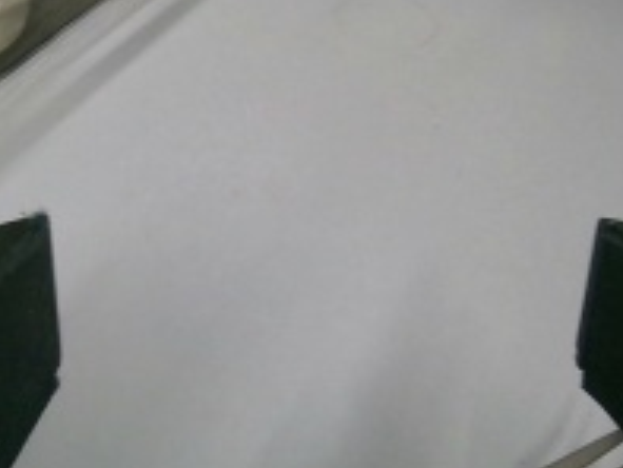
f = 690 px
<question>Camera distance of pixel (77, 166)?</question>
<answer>203 mm</answer>
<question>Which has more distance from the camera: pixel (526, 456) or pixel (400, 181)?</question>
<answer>pixel (400, 181)</answer>
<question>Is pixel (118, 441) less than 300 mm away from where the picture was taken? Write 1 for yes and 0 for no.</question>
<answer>1</answer>
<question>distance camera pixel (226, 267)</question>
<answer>184 mm</answer>
